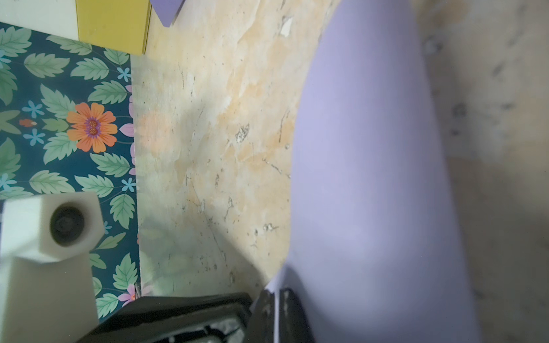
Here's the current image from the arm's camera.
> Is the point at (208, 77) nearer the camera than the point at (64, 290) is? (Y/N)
N
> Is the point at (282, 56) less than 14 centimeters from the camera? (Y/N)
Y
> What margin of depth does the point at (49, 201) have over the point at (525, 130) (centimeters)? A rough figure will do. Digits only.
6
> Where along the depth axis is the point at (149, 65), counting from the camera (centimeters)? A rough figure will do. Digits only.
31
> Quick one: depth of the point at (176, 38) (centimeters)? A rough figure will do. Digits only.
21
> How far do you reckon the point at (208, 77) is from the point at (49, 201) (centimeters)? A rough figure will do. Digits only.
11
